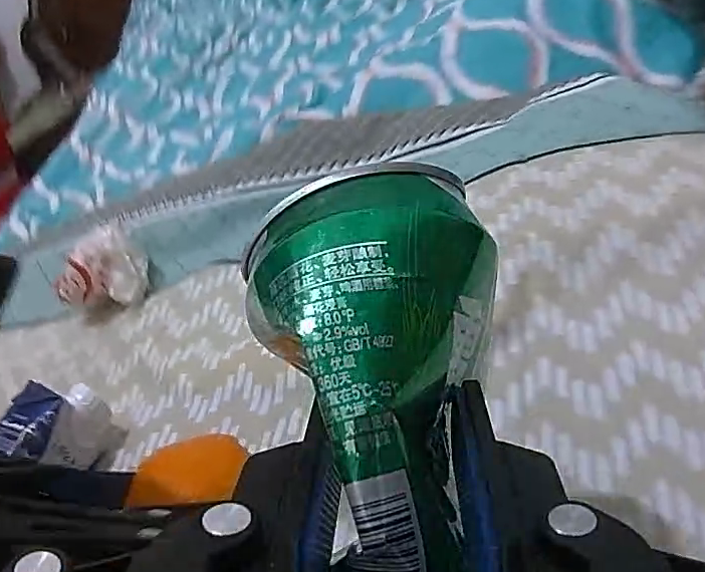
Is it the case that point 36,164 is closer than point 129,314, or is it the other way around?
point 129,314

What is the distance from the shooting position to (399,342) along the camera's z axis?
10.4 cm

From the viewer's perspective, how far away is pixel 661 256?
0.265 metres

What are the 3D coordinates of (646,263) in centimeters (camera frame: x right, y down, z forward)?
(13.7, -1.0, 26.6)

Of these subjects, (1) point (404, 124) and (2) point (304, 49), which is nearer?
(1) point (404, 124)

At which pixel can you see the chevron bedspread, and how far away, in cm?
[649, 337], 24.0 cm

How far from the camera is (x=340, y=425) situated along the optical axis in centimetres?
10.2

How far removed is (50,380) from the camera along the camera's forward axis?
42.3 cm

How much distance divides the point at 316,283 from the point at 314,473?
0.034m

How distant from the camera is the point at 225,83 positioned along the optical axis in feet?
2.874

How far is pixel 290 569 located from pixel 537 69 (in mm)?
492

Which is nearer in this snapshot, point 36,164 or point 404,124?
point 404,124

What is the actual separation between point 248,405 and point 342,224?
222 millimetres

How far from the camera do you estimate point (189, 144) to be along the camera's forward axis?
73.2cm

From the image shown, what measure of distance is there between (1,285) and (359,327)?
131mm

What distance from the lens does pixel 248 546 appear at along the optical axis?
8.0 cm

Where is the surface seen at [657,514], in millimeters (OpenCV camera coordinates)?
(103, 80, 184)

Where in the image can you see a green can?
[388, 377]

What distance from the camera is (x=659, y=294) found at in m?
0.253
